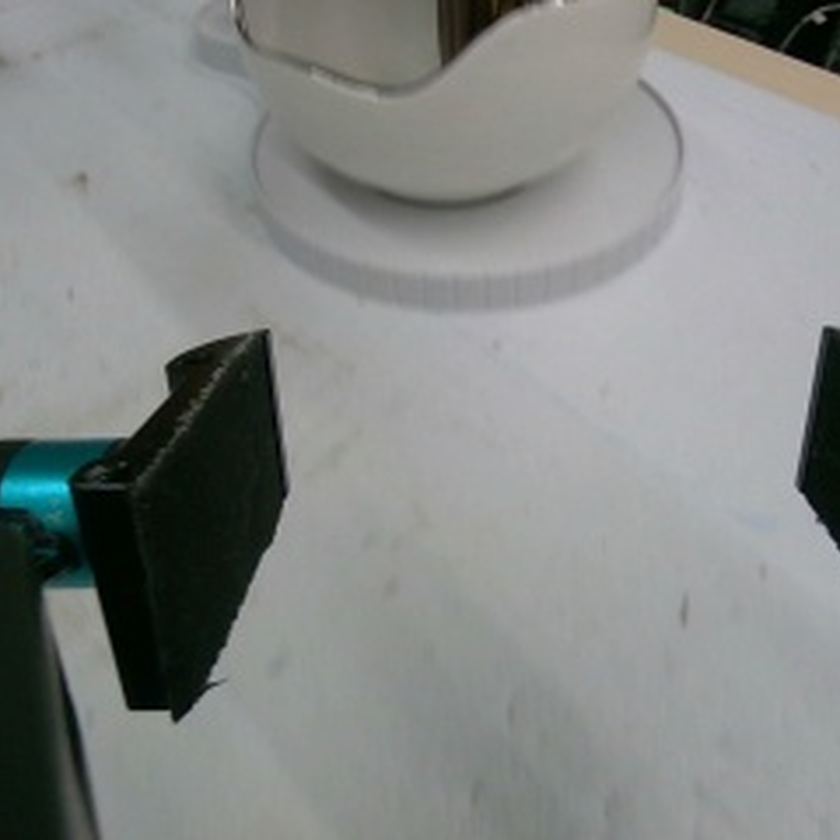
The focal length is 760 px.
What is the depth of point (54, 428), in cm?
22.3
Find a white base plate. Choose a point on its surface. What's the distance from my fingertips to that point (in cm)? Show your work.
Where the fingertips would meet: pixel (542, 463), depth: about 11.2 cm
White base plate: pixel (516, 250), depth: about 25.2 cm
Forward = object depth - fingertip depth = 25.2 - 11.2 = 14.0 cm
Right of the fingertips: about 0.3 cm
Down from the fingertips: about -6.2 cm
Straight-line distance = sqrt(forward^2 + right^2 + down^2) = sqrt(14.0^2 + 0.3^2 + (-6.2)^2) = 15.3 cm
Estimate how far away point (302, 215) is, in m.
0.265
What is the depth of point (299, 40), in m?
0.215
